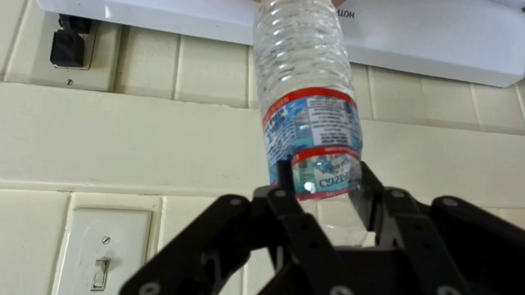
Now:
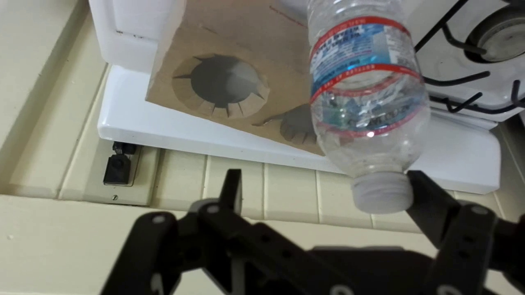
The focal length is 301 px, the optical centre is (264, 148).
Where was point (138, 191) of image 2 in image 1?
[97, 76]
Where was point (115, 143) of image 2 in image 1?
[60, 17]
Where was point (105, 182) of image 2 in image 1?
[53, 61]
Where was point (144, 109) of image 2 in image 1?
out of view
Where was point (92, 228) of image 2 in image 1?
[44, 114]
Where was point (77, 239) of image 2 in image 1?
[27, 126]
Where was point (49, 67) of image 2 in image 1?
out of view
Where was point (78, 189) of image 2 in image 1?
[24, 73]
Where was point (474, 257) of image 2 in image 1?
on the gripper
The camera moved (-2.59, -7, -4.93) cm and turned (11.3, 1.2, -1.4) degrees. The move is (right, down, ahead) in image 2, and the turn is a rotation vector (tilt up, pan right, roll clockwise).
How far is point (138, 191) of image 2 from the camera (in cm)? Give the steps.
Same point in image 1: (97, 76)
Lens distortion: small
With the camera's turn undone = (97, 76) rotated by (-11.3, -1.2, 1.4) degrees = (95, 132)
Disparity in y = 132 - 191 = -59 px
Pixels from centre = 132 - 148 = -16 px
Depth = (focal length * move down - pixels from centre * move ahead) / disparity = (301 * (-7) - (-16) * (-4.93)) / (-59) = (-2107 - 78.88) / (-59) = -2185.88 / (-59) = 37.0 cm
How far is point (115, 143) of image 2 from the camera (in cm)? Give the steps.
Same point in image 1: (60, 17)
Lens distortion: small
With the camera's turn undone = (60, 17) rotated by (-11.3, -1.2, 1.4) degrees = (67, 77)
Disparity in y = 77 - 143 = -66 px
Pixels from centre = 77 - 148 = -71 px
Depth = (focal length * move down - pixels from centre * move ahead) / disparity = (301 * (-7) - (-71) * (-4.93)) / (-66) = (-2107 - 350.03) / (-66) = -2457.03 / (-66) = 37.2 cm
